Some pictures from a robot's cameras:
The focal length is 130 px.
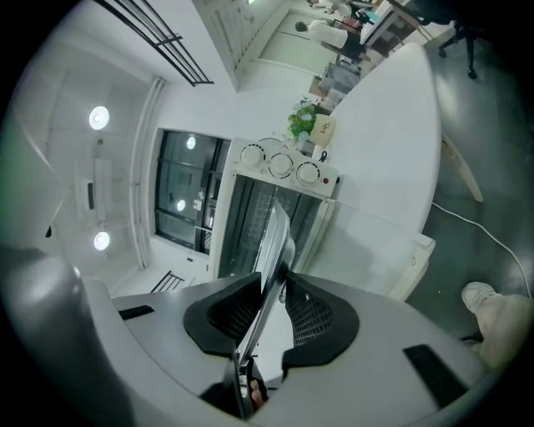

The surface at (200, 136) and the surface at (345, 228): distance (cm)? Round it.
I'd say 387 cm.
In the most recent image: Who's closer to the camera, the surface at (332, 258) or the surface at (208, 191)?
The surface at (332, 258), by the look of it.
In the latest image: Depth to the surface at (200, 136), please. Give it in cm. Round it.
I'd say 275 cm.
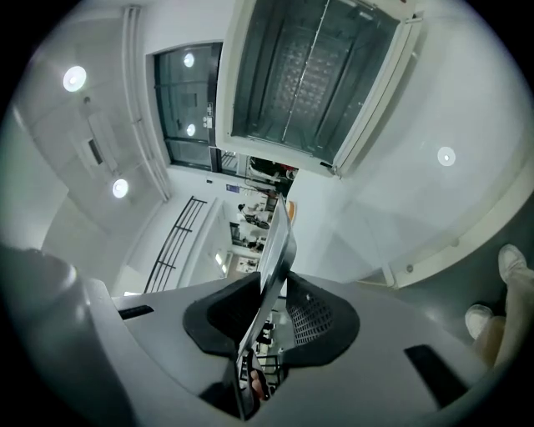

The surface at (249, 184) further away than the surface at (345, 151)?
Yes.
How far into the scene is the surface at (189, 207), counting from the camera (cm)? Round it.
It's about 403 cm away.
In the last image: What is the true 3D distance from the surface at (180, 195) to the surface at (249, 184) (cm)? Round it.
Estimated: 295 cm.
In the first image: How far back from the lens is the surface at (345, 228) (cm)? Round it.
22 cm.
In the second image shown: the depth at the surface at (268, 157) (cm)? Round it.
Approximately 22 cm.
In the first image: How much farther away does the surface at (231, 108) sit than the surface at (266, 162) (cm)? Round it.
Estimated 207 cm.
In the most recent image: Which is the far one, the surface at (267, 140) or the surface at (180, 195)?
It would be the surface at (180, 195).
